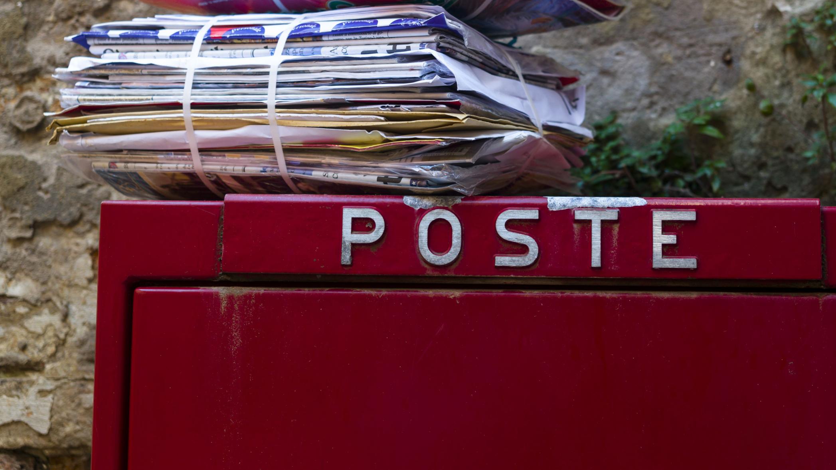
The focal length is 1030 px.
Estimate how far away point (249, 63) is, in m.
0.614
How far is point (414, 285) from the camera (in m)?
0.574
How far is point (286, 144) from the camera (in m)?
0.607
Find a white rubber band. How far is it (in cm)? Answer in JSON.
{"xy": [188, 118], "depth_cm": 61.0}
